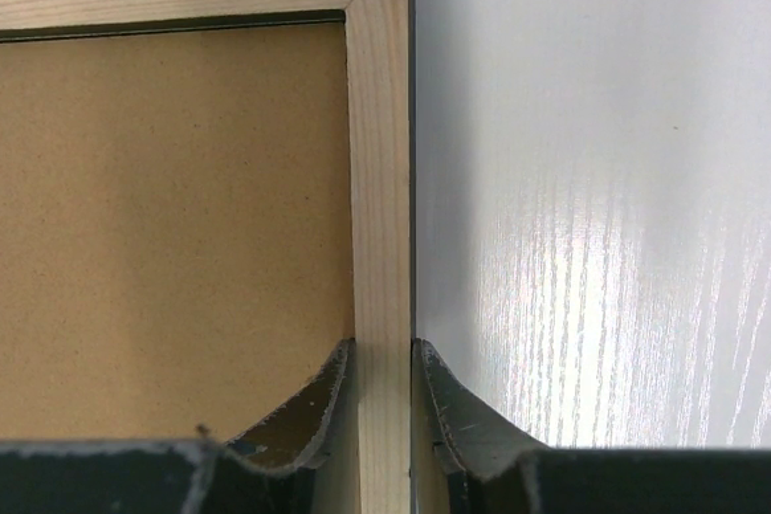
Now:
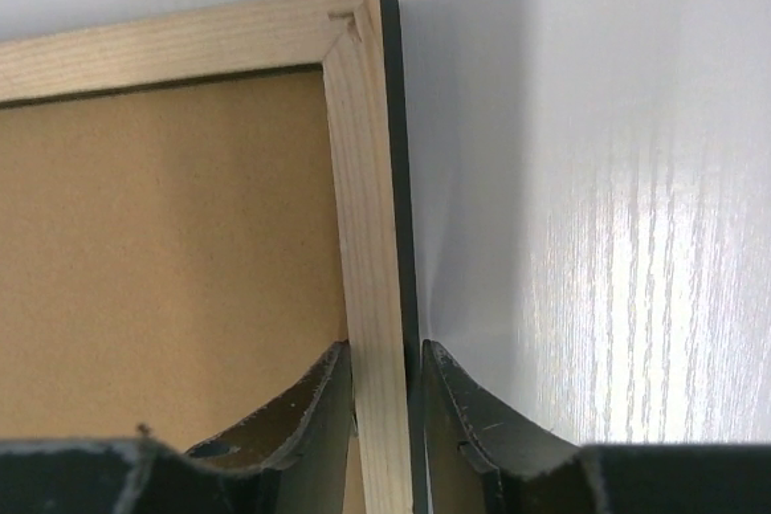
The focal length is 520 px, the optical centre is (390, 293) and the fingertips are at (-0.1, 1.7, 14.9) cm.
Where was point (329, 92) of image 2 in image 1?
[351, 42]
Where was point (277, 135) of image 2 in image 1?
[293, 85]
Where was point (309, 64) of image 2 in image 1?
[329, 11]
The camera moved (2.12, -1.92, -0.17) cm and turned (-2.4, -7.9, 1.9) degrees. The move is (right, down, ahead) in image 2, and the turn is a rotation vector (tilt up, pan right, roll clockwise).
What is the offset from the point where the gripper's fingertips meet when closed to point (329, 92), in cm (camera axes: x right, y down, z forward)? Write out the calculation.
In image 1: (351, 42)
Lens distortion: small
Corrected for the turn = (351, 42) rotated by (2.4, 7.9, -1.9) degrees = (414, 15)
Parallax in x = 414 - 329 = 85 px
Pixels from centre = 414 - 390 = 24 px
Depth = (focal length * move right - pixels from centre * move ahead) / parallax = (520 * 2.12 - 24 * (-0.17)) / 85 = (1102.4 - (-4.08)) / 85 = 1106.48 / 85 = 13.0 cm
Right of the camera = (x - centre x) * depth / focal length = (329 - 390) * 13.0 / 520 = -1.5 cm
Down from the camera = (y - centre y) * depth / focal length = (92 - 293) * 13.0 / 520 = -5.0 cm
From the fingertips = (right, down, depth) - fingertips = (-1.5, -5.0, 13.0) - (-0.1, 1.7, 14.9) = (-1.4, -6.7, -1.9) cm
Would closing now pinch that exact spot? no
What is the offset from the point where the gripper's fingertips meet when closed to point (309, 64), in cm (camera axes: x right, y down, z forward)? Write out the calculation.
In image 1: (329, 11)
Lens distortion: small
Corrected for the turn = (329, 11) rotated by (2.4, 7.9, -1.9) degrees = (391, -14)
Parallax in x = 391 - 309 = 82 px
Pixels from centre = 391 - 390 = 1 px
Depth = (focal length * move right - pixels from centre * move ahead) / parallax = (520 * 2.12 - 1 * (-0.17)) / 82 = (1102.4 - (-0.17)) / 82 = 1102.57 / 82 = 13.4 cm
Right of the camera = (x - centre x) * depth / focal length = (309 - 390) * 13.4 / 520 = -2.1 cm
Down from the camera = (y - centre y) * depth / focal length = (64 - 293) * 13.4 / 520 = -5.9 cm
From the fingertips = (right, down, depth) - fingertips = (-2.1, -5.9, 13.4) - (-0.1, 1.7, 14.9) = (-2.0, -7.6, -1.5) cm
Would closing now pinch that exact spot? no
